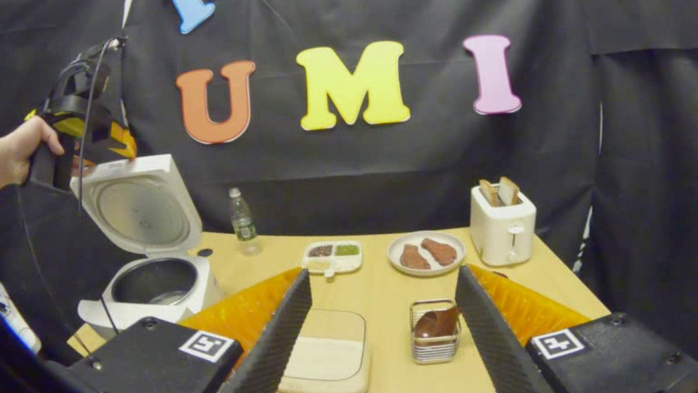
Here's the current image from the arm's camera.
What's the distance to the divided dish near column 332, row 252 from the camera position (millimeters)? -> About 789 millimeters.
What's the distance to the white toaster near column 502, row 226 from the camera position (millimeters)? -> About 579 millimeters.
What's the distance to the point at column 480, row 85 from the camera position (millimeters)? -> About 818 millimeters.
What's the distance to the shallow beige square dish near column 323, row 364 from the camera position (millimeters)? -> About 386 millimeters.
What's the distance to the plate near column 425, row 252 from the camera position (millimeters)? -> About 723 millimeters.
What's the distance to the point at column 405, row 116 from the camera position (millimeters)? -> About 882 millimeters.
